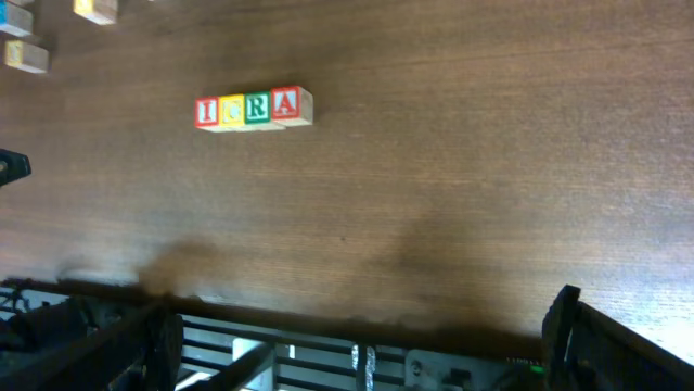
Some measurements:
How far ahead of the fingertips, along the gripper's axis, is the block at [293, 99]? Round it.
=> 10 in
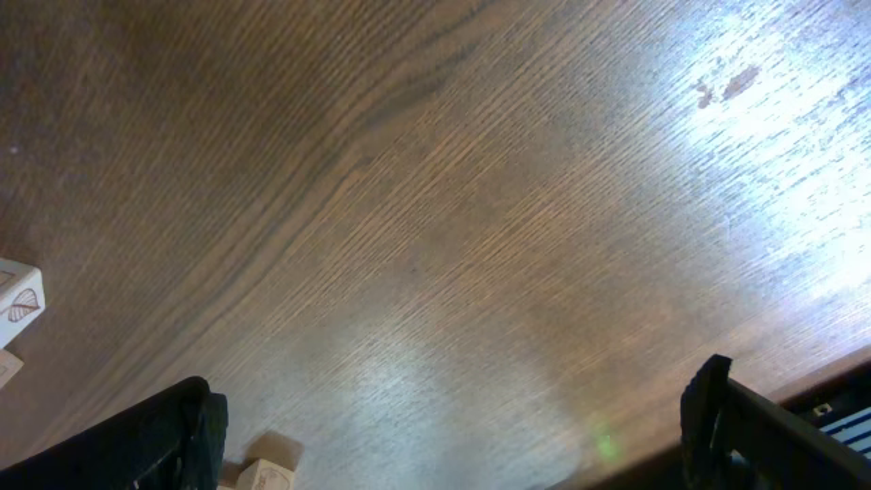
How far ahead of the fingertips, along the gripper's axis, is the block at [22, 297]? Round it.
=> 4 in
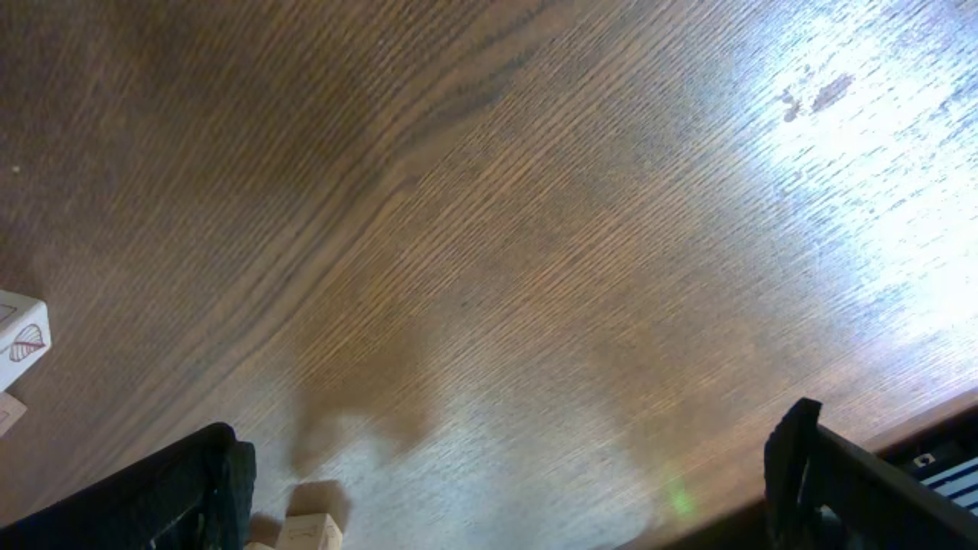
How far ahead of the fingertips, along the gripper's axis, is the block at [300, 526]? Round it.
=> 6 in
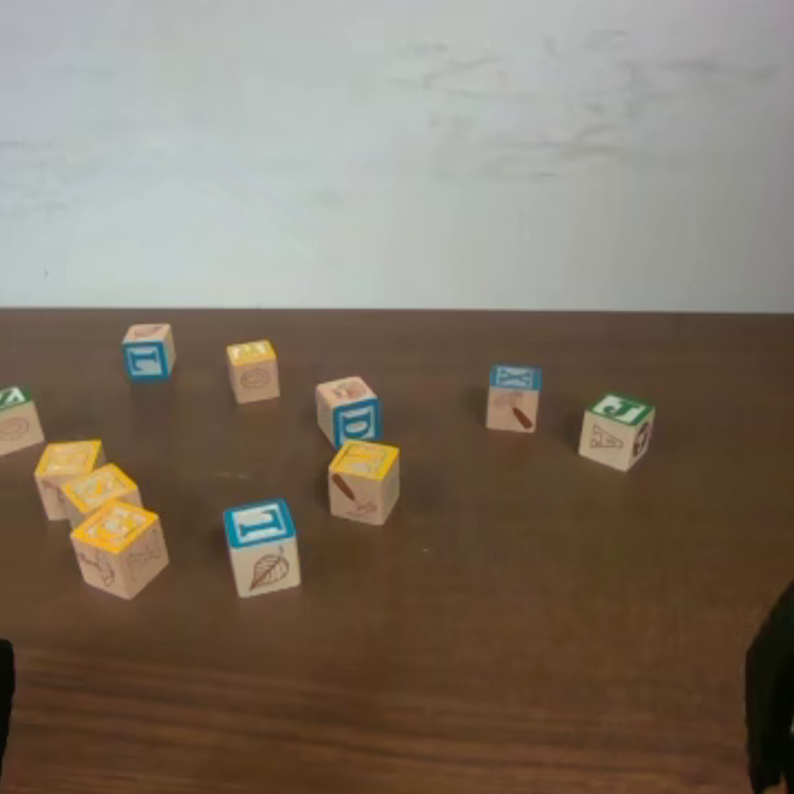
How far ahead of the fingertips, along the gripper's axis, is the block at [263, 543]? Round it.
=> 8 in
